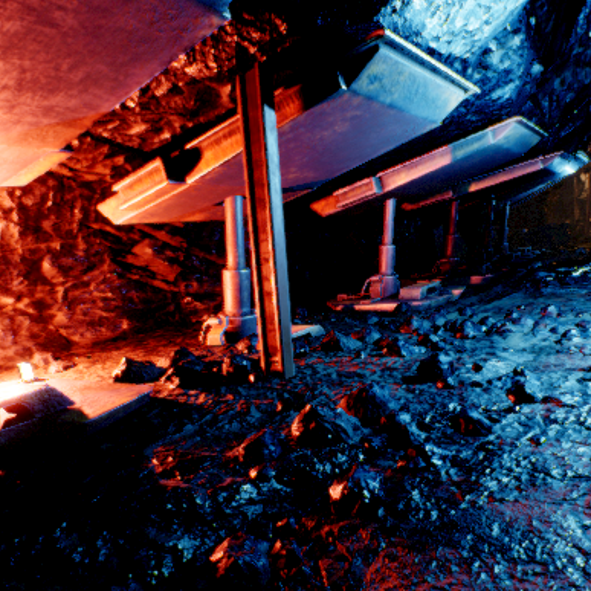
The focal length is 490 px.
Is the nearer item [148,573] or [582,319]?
[148,573]

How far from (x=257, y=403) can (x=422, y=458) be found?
1244mm

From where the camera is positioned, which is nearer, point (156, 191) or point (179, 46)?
point (179, 46)

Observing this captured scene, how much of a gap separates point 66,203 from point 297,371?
12.1 ft

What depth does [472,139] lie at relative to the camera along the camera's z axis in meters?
5.85

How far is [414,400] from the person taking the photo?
2.82 m

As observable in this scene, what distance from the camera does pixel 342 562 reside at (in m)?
1.55

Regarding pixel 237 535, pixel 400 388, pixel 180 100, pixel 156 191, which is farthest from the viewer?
pixel 156 191

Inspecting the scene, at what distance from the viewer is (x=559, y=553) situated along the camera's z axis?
1364mm

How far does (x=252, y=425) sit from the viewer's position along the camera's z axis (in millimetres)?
2790

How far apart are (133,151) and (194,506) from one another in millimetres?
5192

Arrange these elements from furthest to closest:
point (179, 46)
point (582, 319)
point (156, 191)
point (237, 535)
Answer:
1. point (582, 319)
2. point (156, 191)
3. point (179, 46)
4. point (237, 535)

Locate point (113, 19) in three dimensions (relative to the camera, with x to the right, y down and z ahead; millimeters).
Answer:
(-751, -1167, 2329)

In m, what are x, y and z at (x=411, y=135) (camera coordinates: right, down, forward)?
(1.08, -1.44, 4.47)

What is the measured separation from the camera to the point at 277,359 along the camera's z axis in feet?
11.5

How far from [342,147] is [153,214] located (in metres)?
1.83

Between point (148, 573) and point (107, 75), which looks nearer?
point (148, 573)

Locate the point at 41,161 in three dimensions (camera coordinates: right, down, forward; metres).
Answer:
(-1.63, -0.86, 3.55)

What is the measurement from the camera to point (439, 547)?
1.52 m

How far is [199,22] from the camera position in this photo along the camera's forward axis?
8.21ft

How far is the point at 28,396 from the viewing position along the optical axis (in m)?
2.88

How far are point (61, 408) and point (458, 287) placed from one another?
615 cm

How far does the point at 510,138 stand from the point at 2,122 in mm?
5289
